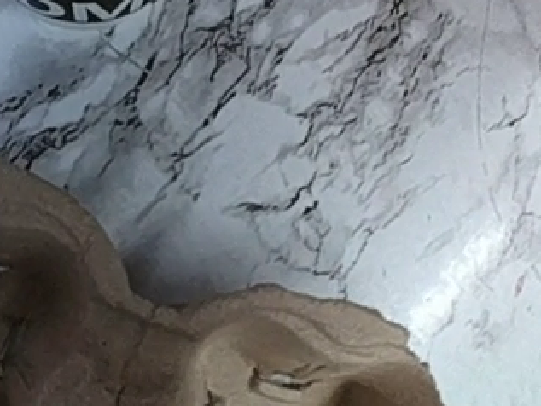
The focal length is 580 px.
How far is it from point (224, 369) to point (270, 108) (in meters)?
0.092

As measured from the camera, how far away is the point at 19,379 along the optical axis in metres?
0.153

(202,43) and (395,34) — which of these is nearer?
(202,43)

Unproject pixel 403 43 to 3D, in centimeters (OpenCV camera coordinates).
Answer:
(5.4, -6.3, 22.2)

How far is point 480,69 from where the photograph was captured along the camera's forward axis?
23.2 cm

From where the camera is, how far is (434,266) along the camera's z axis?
0.216 m

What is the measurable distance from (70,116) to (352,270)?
0.112m

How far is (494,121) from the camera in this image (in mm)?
231

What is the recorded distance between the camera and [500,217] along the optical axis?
0.227 metres

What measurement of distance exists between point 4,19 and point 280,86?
0.102m

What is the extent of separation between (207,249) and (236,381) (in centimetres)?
4.6

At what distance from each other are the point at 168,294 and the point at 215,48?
0.286ft

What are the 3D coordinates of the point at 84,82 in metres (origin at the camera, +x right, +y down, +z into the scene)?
(-0.062, -0.041, 0.185)

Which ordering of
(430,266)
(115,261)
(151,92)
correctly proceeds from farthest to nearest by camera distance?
(430,266) > (151,92) > (115,261)

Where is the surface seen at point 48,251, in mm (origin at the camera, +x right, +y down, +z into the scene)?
(-60, 14, 149)

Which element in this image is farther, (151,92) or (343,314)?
(151,92)

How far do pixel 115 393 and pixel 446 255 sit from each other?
0.136m

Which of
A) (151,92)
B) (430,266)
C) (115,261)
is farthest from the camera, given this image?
(430,266)

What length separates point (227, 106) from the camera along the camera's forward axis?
7.80 inches

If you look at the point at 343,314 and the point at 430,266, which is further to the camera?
the point at 430,266

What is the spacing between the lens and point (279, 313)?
6.08 inches

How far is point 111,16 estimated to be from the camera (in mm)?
171

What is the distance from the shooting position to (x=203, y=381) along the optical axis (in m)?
0.180
